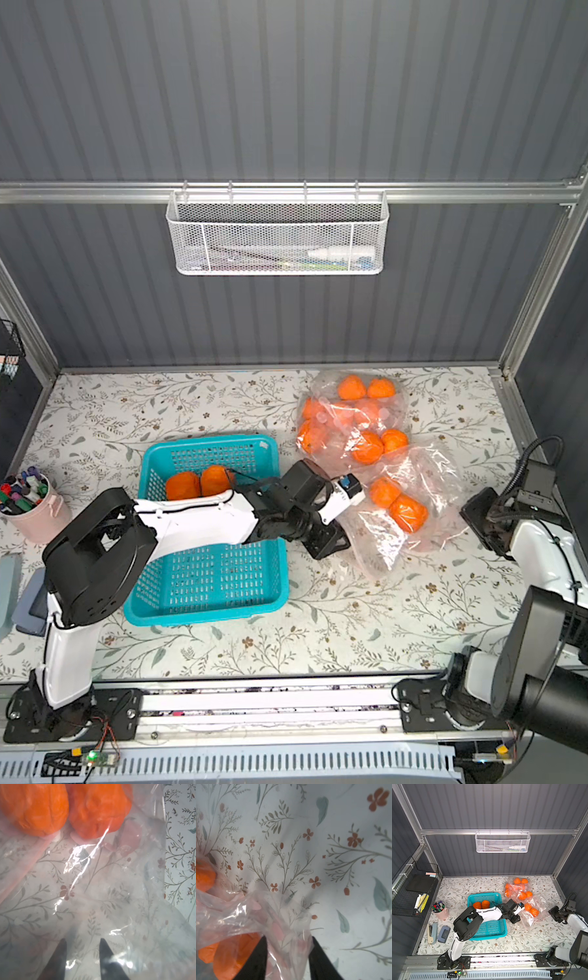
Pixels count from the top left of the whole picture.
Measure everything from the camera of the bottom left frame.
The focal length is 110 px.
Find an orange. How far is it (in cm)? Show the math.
Location: (34, 809)
Endpoints: (2, 810), (68, 810)
Apparent size = 68 − 2 = 66 px
Physical size ≈ 5.6 cm
Depth = focal length × physical size ÷ apparent size = 110 × 5.6 ÷ 66 = 9.3 cm
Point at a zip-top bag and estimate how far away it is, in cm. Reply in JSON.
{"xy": [103, 894], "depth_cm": 14.3}
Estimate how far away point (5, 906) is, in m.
0.110
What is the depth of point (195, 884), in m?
0.197
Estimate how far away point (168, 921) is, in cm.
16.5
